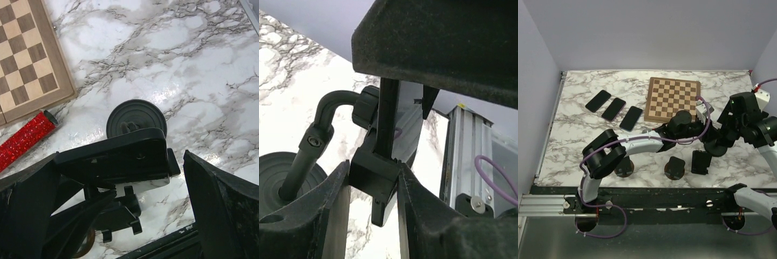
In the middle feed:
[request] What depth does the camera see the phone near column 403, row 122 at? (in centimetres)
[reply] 13.5 centimetres
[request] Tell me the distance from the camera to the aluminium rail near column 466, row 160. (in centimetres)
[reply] 48.9 centimetres
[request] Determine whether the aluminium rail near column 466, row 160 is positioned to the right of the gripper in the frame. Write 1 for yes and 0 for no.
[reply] 1
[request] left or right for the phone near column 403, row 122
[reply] Right
